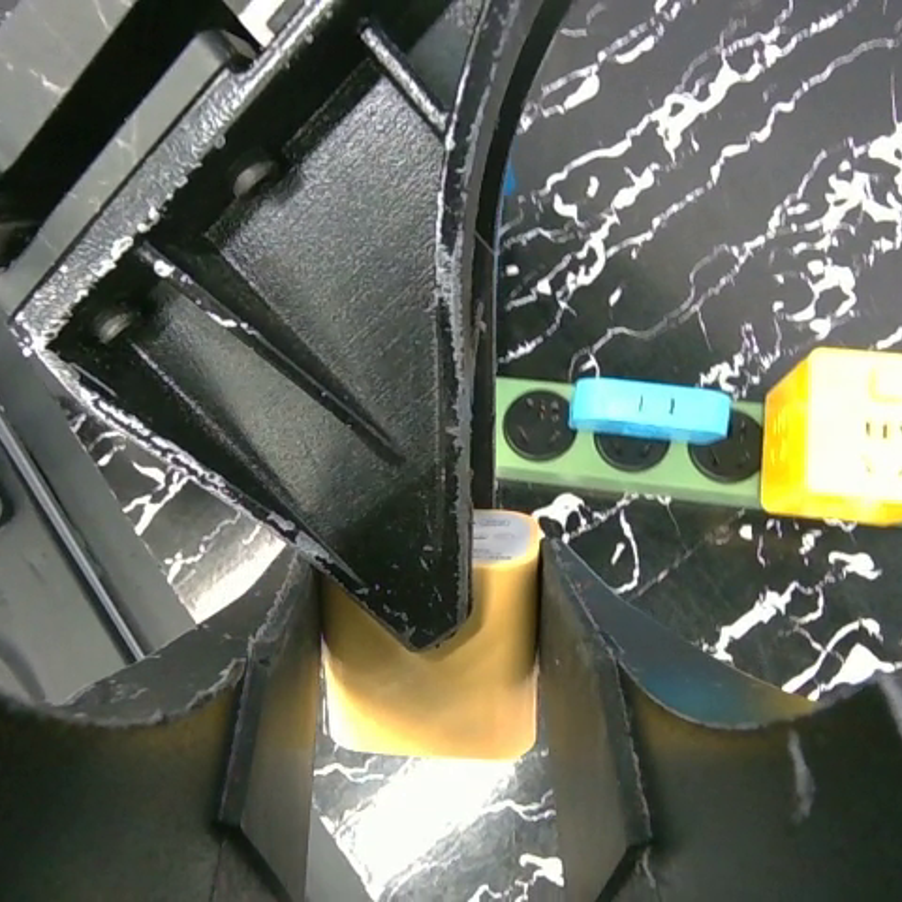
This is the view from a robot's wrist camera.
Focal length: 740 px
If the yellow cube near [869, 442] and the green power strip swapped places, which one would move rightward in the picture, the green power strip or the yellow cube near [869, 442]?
the green power strip
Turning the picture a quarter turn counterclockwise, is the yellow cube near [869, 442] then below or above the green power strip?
above
